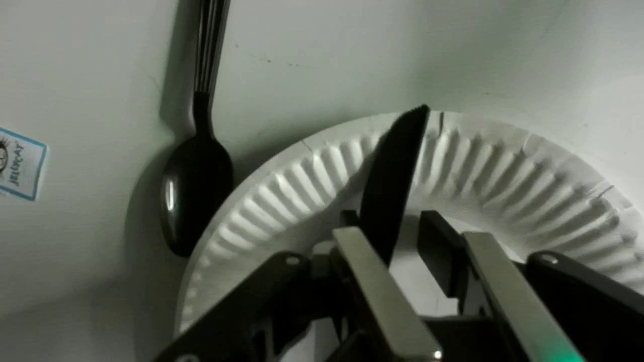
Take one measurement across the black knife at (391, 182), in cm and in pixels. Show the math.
Physical span ≈ 1.8 cm
Opposite edges: (367, 176), (410, 187)
Span in the image = √((410 − 367)² + (187 − 176)²) = 44 px
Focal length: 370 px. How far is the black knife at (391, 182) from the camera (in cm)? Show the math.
Distance from the camera = focal length × physical span / span in the image = 370 × 1.8 / 44 = 15.1 cm
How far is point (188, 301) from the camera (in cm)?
16.7
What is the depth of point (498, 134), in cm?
14.4
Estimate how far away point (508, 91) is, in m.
0.17
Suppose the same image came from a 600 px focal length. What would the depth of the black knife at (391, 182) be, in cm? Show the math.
Distance from the camera = focal length × physical span / span in the image = 600 × 1.8 / 44 = 24.5 cm
